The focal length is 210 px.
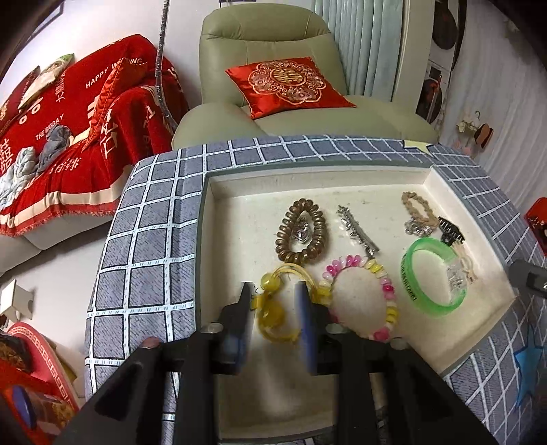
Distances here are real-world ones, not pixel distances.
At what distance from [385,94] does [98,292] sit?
1.327m

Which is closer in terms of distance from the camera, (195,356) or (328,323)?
(195,356)

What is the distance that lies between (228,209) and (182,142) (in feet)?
1.221

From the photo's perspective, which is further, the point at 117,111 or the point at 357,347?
the point at 117,111

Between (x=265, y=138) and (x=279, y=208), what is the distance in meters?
0.161

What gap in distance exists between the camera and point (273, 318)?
5.18 inches

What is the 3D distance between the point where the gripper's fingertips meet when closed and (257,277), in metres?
0.029

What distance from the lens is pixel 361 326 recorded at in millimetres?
131

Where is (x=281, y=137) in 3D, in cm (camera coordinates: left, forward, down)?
(-0.8, 30.7, -15.2)

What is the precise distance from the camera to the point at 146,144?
560 millimetres

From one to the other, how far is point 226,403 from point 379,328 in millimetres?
116

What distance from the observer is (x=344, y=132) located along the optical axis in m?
0.547

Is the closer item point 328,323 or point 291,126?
point 328,323

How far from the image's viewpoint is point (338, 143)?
30.7cm

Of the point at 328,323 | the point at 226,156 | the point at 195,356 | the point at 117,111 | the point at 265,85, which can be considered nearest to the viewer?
the point at 195,356

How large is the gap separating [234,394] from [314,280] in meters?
0.100

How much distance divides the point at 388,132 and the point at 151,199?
70.2 centimetres

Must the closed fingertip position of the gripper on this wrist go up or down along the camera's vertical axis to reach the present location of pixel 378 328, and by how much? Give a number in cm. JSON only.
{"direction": "down", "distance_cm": 3.3}

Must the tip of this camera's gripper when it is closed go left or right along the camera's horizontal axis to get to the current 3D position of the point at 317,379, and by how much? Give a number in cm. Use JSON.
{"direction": "right", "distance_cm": 2.7}

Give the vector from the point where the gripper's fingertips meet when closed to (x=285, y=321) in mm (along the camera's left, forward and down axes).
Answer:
(-7, 3, 24)

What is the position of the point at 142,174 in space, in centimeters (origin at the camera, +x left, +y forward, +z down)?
(18.8, 24.4, -8.3)

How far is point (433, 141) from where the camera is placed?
593 millimetres

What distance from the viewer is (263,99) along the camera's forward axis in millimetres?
639

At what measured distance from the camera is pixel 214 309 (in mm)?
135

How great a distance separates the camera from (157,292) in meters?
0.147

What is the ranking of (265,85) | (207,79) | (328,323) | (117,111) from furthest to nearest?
(207,79) > (265,85) > (117,111) > (328,323)

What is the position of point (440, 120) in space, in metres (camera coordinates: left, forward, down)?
(-1.727, 1.458, -1.192)
